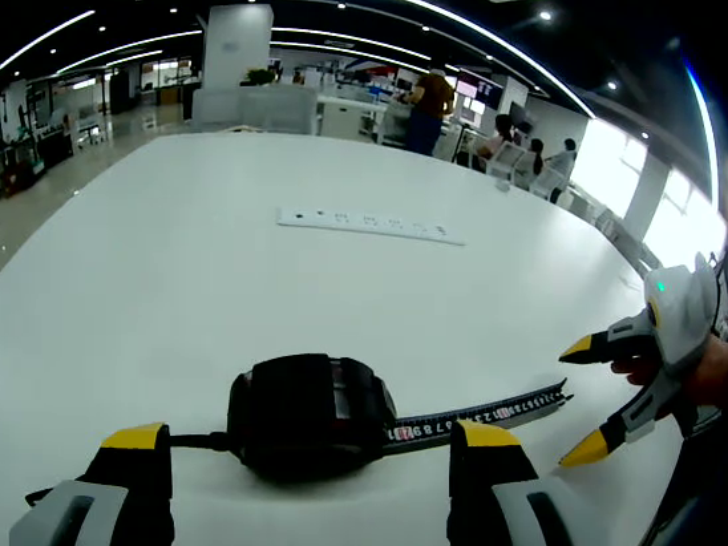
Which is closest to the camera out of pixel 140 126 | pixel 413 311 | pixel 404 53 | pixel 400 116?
pixel 413 311

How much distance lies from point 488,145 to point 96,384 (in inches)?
136.24

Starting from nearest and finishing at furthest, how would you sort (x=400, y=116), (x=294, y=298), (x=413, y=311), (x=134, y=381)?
(x=134, y=381), (x=294, y=298), (x=413, y=311), (x=400, y=116)

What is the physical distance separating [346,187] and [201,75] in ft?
18.191

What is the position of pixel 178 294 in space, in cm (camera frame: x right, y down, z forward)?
(-17.6, 1.9, 23.0)

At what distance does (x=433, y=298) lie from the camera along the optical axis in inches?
12.48

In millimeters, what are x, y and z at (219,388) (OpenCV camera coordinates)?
(-103, 84, 175)

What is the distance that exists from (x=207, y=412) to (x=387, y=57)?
6851mm

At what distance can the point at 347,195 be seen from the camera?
48.4 centimetres

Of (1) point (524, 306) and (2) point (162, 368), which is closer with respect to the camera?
(2) point (162, 368)

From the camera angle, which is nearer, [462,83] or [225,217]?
[225,217]

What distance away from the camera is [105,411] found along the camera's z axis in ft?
0.404

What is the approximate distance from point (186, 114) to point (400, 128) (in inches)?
159.73

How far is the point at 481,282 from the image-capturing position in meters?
0.371

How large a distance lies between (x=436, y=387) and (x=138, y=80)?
23.077 ft

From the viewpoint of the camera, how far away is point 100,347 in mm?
158

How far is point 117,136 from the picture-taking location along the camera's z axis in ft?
9.952

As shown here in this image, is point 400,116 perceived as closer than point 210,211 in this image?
No

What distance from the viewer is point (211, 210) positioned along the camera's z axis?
0.358 m

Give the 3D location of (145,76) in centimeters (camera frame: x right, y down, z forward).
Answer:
(-429.3, -429.9, 349.3)

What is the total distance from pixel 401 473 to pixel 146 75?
701.3cm

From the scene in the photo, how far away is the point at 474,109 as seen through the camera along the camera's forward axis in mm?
3138

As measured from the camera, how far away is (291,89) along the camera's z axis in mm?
841
